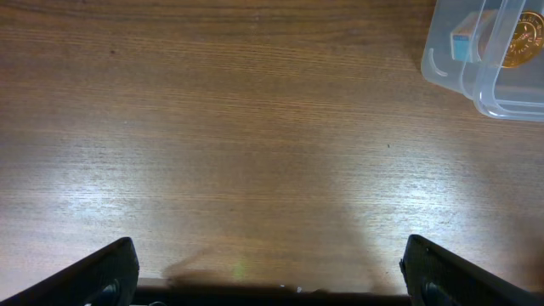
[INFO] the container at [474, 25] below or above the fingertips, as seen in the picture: above
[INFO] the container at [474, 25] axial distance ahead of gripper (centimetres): 13
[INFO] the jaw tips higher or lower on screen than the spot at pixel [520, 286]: higher
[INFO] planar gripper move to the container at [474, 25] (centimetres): 14 right and 7 up
